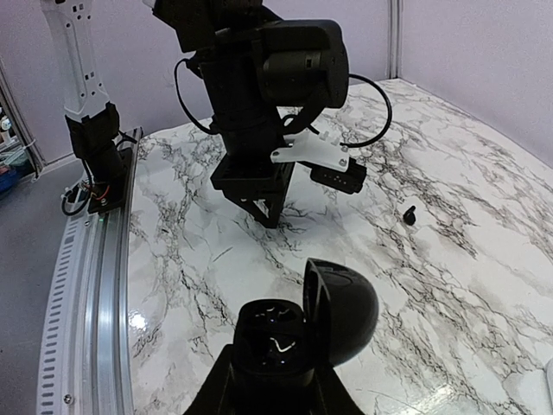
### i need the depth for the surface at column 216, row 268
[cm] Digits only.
32.3

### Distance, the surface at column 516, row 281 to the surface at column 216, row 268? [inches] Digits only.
13.5

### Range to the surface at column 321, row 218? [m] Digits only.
0.361

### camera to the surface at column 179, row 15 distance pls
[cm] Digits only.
19.1

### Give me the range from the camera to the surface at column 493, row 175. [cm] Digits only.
37.9

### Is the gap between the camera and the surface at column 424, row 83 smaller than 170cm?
Yes

